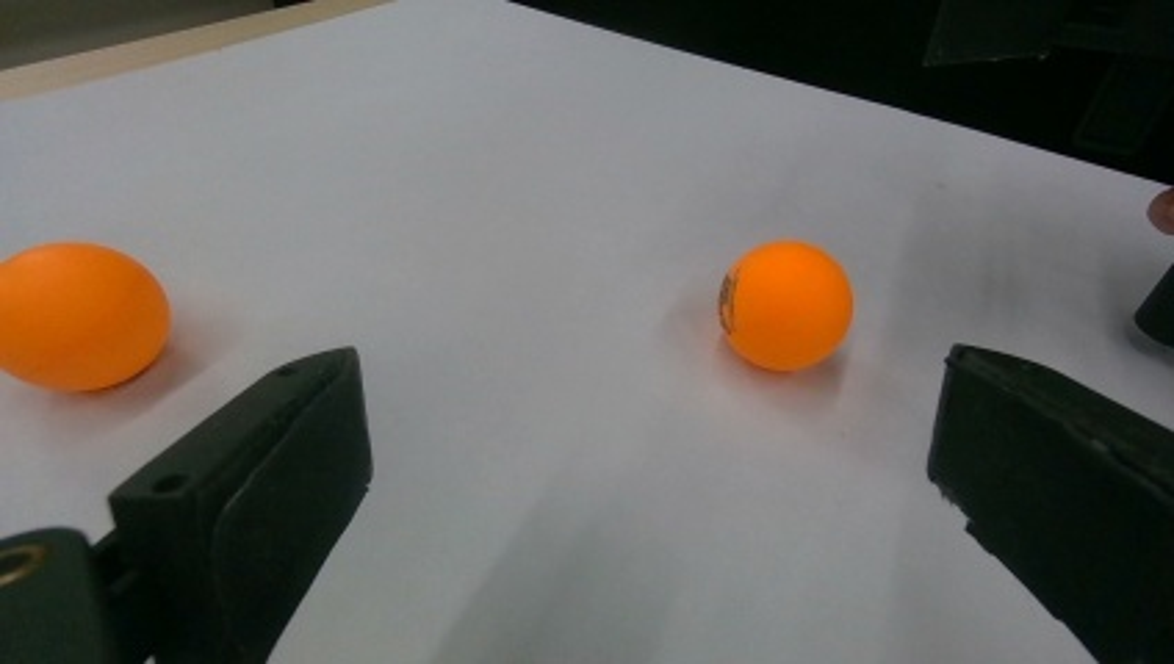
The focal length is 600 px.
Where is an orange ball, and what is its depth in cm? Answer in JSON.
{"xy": [84, 297], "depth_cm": 14.8}
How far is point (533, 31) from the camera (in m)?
0.408
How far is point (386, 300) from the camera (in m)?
0.202
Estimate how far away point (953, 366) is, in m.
0.079
